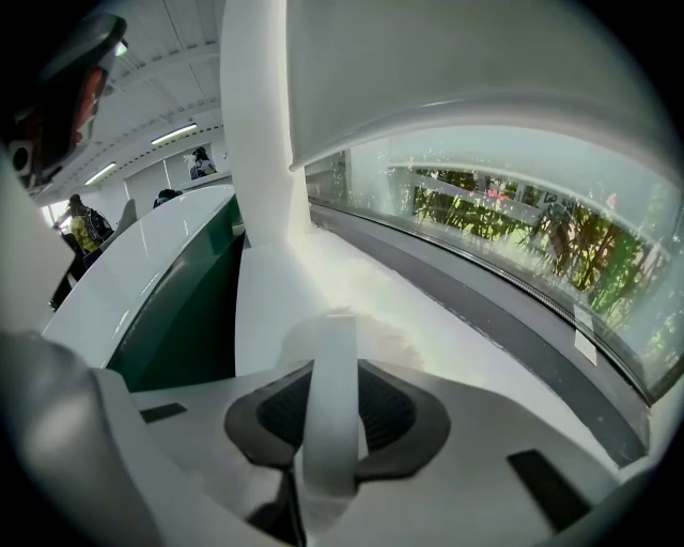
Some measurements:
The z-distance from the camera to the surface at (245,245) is 45.4 centimeters.
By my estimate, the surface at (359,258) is 35.1 centimeters from the camera.
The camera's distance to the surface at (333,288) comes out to 26.8 centimeters.
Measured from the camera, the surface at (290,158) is 36.9 centimeters away.
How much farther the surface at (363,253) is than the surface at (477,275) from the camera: 16.6 centimeters.
